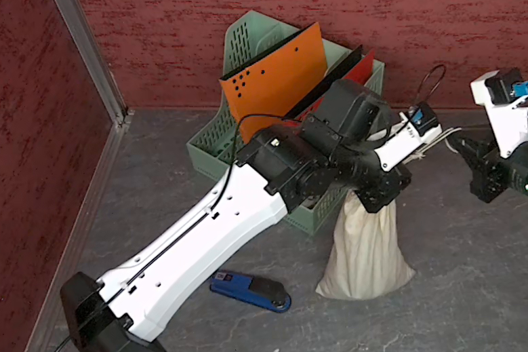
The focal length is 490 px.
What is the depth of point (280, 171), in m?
0.485
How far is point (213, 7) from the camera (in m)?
1.041
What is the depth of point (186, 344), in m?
0.872
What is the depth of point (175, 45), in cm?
111.9
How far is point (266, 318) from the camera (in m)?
0.901
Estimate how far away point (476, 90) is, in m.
0.548
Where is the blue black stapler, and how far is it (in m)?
(270, 295), 0.924 m
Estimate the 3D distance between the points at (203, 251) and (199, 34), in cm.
75.4
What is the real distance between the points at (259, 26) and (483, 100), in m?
0.640
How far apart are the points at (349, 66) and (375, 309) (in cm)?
44.8
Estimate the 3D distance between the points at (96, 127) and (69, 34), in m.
0.240
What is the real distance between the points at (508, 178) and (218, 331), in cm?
59.7
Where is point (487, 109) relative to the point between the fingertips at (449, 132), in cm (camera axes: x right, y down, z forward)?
1.7, -2.0, -10.3
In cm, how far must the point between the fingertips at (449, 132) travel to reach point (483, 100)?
11.1
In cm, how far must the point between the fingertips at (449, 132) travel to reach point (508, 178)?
11.5
